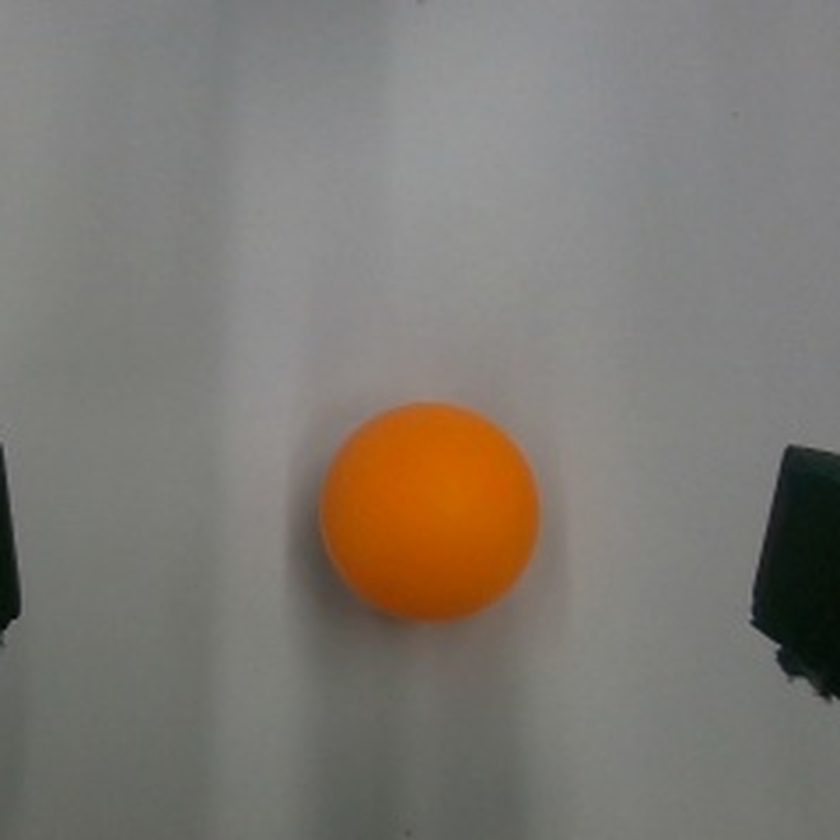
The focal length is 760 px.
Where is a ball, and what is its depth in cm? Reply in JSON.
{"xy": [428, 512], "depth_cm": 13.1}
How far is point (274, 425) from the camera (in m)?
0.172
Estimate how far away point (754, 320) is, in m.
0.165
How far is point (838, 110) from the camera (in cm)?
17.1
